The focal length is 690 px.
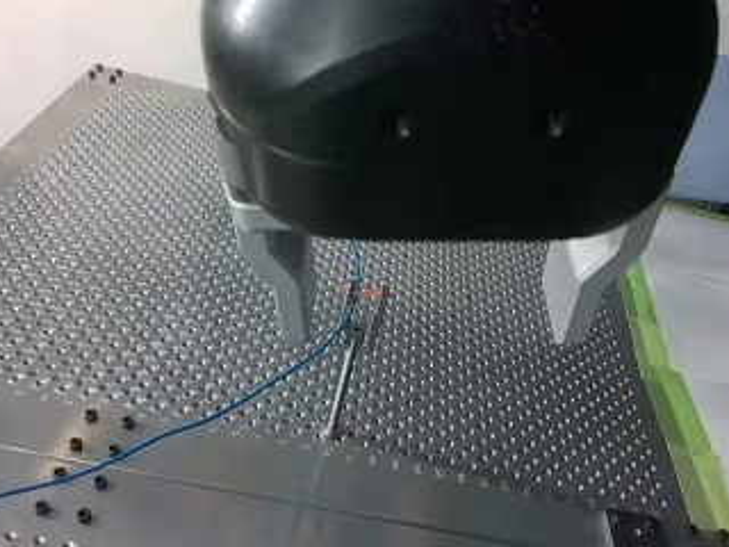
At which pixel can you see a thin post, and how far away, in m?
(347,365), 0.561 m

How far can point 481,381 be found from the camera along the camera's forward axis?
0.704 metres

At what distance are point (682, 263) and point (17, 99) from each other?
147.6cm

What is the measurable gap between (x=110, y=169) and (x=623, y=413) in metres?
0.666

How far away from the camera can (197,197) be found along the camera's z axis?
34.24 inches

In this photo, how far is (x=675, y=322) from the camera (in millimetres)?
864

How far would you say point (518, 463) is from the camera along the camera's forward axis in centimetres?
62.6

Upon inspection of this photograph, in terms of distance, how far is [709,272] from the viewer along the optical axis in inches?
38.79

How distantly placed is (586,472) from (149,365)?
414mm

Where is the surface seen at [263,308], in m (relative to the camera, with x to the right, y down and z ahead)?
(-0.106, 0.037, 0.727)

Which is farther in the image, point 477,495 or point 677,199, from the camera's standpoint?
point 677,199

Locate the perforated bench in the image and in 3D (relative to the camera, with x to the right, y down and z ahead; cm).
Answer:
(62, 263), at (-30.9, -1.0, 72.1)

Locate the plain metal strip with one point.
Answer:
[233, 479]

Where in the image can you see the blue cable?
(174, 431)

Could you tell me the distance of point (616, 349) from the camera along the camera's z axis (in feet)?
2.598

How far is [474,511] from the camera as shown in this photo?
1.886 feet

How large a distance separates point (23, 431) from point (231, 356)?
7.27 inches

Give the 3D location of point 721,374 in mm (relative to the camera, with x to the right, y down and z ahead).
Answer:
(415, 118, 795)

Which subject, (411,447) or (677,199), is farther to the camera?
(677,199)

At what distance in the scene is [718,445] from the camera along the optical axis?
699 millimetres

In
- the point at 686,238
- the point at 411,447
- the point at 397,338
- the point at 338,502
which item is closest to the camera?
the point at 338,502
